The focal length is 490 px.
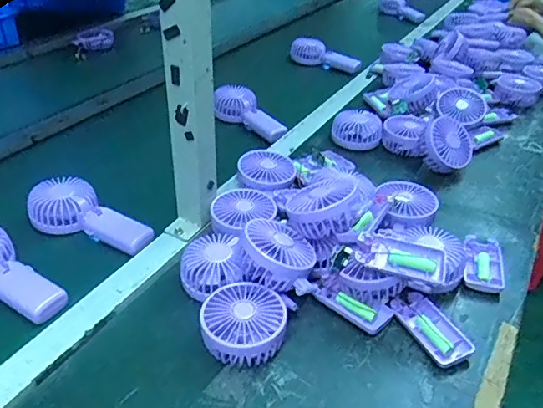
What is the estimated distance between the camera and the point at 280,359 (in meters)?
0.509

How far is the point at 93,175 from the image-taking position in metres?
0.810

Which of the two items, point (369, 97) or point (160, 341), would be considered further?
point (369, 97)

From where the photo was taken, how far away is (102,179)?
80.3 centimetres

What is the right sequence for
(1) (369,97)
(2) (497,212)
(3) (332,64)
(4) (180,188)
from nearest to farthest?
(4) (180,188) < (2) (497,212) < (1) (369,97) < (3) (332,64)

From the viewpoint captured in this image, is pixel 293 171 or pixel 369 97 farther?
pixel 369 97

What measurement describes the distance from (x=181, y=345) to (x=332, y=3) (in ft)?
6.277

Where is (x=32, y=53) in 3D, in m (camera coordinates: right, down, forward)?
(-0.649, -0.408, 1.341)

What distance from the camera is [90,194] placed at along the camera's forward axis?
685mm

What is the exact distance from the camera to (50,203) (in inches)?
26.34

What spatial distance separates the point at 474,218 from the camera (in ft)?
2.388

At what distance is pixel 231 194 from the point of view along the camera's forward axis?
0.680m

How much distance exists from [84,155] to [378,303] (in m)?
0.538

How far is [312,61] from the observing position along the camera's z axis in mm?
1277

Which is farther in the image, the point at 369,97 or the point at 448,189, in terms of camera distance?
the point at 369,97

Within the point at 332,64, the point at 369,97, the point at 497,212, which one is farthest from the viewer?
the point at 332,64

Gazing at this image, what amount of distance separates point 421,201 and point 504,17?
991mm

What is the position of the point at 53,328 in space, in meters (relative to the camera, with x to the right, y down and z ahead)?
(-0.234, 0.134, 0.529)

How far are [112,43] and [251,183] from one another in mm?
899

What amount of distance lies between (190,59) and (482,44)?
88.9 centimetres

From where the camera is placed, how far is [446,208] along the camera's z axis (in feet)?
2.425

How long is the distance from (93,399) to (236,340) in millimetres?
145

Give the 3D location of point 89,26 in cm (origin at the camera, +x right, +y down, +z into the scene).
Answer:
(-51.9, -50.7, 140.7)
